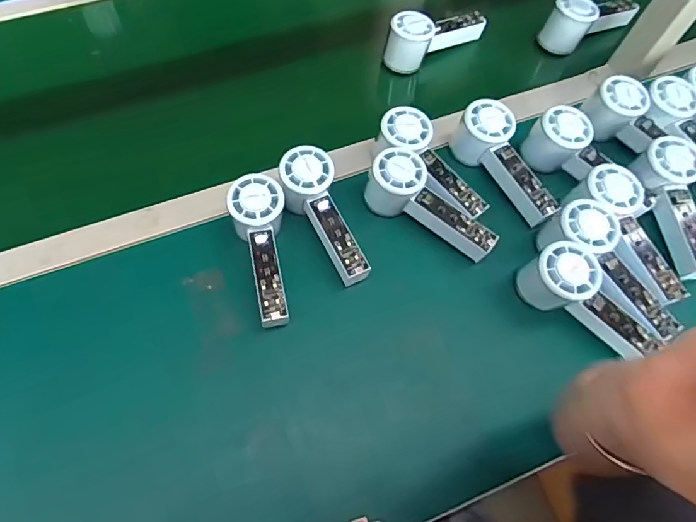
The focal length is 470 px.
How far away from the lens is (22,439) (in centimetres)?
42.5

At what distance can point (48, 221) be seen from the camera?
107.2 cm

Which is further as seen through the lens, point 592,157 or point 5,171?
point 5,171

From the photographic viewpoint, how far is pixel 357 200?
0.54 meters

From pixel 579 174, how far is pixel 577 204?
8.8 cm

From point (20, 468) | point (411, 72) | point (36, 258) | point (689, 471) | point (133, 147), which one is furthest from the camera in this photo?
point (133, 147)

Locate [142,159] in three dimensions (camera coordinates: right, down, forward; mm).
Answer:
(-551, -270, 1184)

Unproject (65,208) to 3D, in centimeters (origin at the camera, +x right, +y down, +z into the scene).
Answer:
(-70.8, -13.2, 109.6)

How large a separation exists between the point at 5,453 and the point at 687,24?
90.0cm

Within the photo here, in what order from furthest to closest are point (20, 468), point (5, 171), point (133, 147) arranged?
1. point (133, 147)
2. point (5, 171)
3. point (20, 468)

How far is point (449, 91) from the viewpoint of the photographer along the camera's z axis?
104.1 cm

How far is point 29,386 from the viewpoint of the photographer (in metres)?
0.44

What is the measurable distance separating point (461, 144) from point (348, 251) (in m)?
0.22

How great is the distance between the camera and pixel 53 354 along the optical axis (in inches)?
18.26

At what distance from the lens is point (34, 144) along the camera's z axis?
101.9 centimetres

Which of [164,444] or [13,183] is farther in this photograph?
[13,183]

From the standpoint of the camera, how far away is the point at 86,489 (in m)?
0.46

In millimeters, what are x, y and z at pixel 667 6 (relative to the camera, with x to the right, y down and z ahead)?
(372, -302, 593)

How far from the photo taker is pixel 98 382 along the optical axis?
49.4cm

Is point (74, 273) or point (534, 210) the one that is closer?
point (74, 273)

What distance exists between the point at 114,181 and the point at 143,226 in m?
0.78

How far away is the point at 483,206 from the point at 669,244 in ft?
0.70

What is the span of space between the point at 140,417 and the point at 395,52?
556mm
